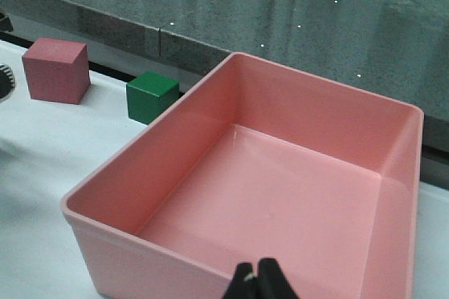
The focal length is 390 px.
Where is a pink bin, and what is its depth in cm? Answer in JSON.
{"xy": [279, 162], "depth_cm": 49.8}
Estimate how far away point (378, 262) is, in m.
0.36
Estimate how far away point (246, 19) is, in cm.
60.5
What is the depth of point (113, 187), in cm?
31.7
